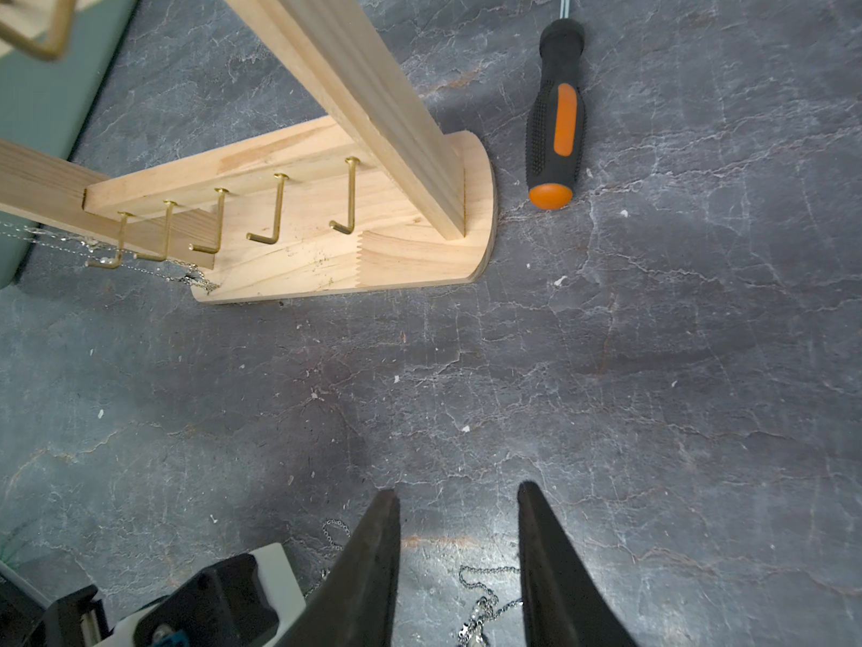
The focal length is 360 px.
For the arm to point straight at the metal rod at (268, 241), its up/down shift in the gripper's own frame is 41 mm up.
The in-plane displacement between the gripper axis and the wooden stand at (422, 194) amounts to 17 mm left and 59 mm up.
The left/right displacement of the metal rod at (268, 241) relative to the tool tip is 87 mm left.
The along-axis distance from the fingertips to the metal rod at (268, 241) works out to 99 mm.
